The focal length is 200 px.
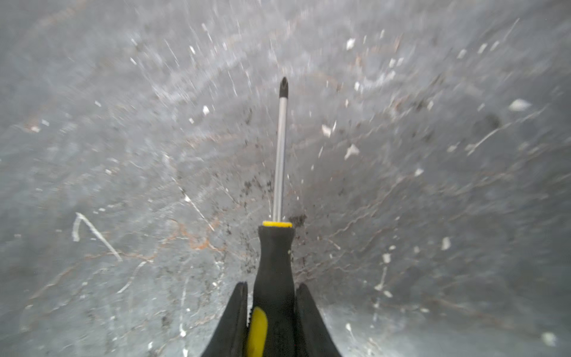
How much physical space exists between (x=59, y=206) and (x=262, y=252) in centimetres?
22.9

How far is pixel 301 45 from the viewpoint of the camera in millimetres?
174

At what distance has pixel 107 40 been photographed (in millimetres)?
224

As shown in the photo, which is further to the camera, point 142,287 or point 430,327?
point 142,287

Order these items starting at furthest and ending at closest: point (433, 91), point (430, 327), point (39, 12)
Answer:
point (39, 12), point (433, 91), point (430, 327)

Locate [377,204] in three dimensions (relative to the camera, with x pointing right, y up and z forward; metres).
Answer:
(0.070, -0.018, 0.138)

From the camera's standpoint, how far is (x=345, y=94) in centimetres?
15.7

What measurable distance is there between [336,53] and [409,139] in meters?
0.087

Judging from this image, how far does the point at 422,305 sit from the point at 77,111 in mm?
342

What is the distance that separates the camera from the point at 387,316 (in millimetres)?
125

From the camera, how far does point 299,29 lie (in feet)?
0.582

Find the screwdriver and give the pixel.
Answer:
(275,256)

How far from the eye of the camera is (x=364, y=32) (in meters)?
0.164

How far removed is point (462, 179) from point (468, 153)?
0.058 feet

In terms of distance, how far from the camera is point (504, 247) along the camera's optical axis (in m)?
0.119

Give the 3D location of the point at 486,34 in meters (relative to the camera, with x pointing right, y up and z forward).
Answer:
(0.153, 0.096, 0.145)

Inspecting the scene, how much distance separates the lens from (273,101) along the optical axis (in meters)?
0.168

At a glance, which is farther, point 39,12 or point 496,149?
point 39,12
